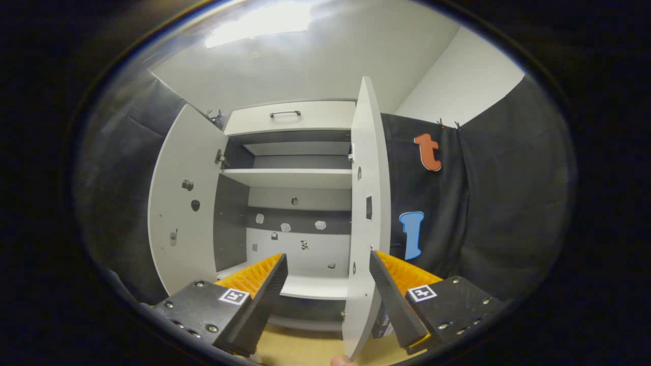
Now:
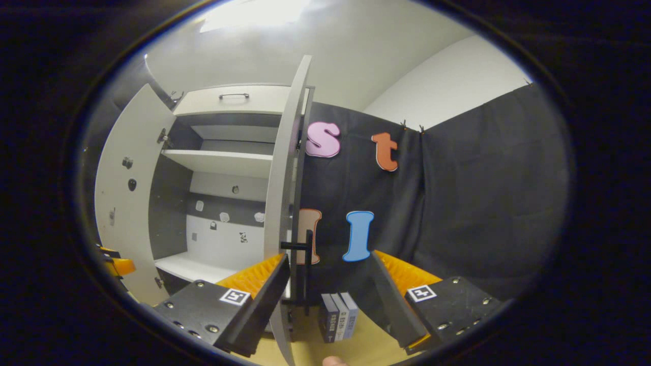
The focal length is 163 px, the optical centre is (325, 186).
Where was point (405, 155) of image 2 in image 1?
[446, 154]
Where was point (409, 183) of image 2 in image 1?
[454, 181]
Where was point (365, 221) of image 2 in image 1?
[416, 221]
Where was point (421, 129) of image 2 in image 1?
[457, 125]
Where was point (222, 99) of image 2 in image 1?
[273, 118]
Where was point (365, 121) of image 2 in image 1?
[405, 124]
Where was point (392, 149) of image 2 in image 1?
[434, 149]
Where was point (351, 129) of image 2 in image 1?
[394, 134]
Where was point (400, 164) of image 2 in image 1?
[443, 163]
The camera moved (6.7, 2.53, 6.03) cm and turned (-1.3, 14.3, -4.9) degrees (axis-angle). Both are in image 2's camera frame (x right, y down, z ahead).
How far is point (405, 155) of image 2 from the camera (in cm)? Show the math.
Match in image 1: (446, 154)
Lens distortion: too large to triangulate
Depth by eye ~ 104.2 cm
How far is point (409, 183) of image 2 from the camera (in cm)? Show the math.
Match in image 1: (454, 181)
Lens distortion: too large to triangulate
Depth by eye ~ 100.0 cm
